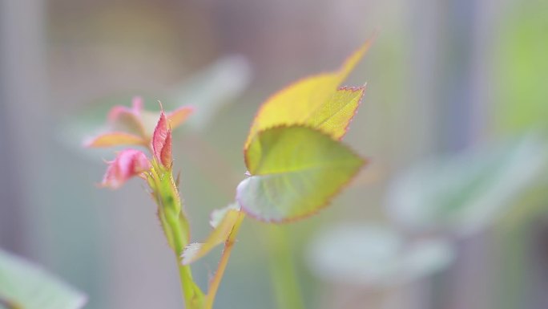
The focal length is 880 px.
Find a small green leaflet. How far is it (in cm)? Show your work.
Pixel: (294, 173)
Edges: (236, 196), (352, 151)
Size in the image = sqrt((352 - 236)^2 + (196 - 151)^2) = 124 px
Actual size: about 2.2 cm
Depth = focal length * actual size / size in the image = 880 * 2.2 / 124 = 15.6 cm
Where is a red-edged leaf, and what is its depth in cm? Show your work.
Pixel: (114, 140)
Edges: (84, 143), (143, 139)
Size in the image = sqrt((143 - 84)^2 + (143 - 139)^2) = 59 px
Actual size: about 1.2 cm
Depth = focal length * actual size / size in the image = 880 * 1.2 / 59 = 17.9 cm
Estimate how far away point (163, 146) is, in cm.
15.8
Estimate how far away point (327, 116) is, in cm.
16.9
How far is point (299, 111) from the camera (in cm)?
18.2
